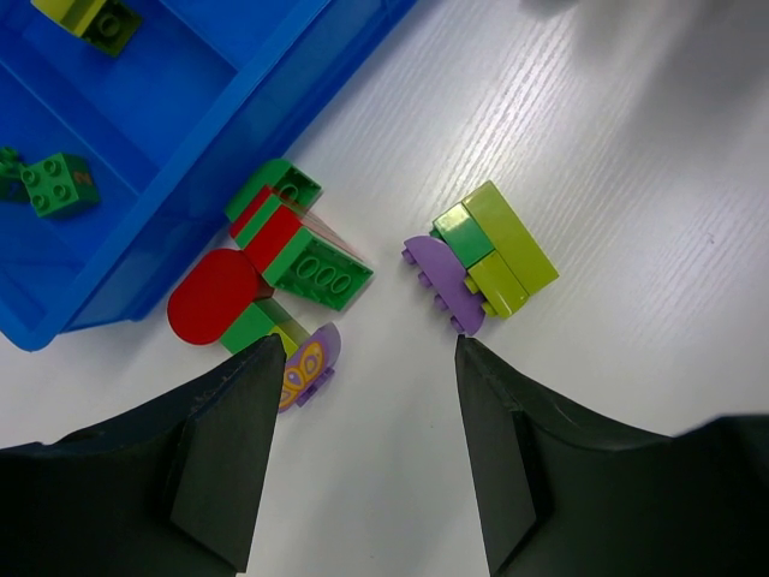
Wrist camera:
1. What would the yellow-green brick near (493, 279) measure tip to tip?
31 mm
2. Distance of the lime brick near (310, 269) from the lens?
236 mm
